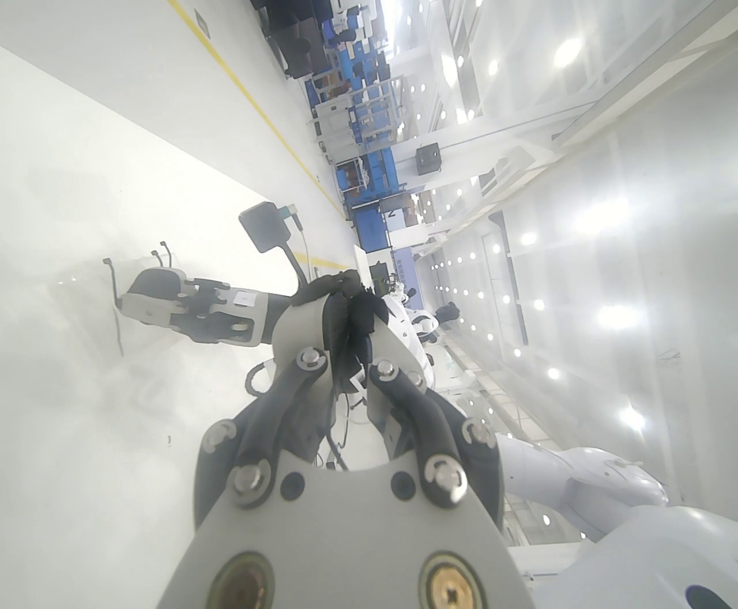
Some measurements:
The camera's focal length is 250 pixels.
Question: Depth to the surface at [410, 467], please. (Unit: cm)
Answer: It's roughly 6.6 centimetres from the lens.

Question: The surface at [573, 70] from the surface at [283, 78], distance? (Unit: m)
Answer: About 4.300 metres apart.

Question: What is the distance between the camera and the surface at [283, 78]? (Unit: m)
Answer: Looks like 3.680 metres.

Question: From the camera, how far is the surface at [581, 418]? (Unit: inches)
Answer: Roughly 182.2 inches.

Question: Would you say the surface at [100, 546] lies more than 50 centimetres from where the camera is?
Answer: Nope.

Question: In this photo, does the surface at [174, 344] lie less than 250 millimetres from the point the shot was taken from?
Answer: Nope.

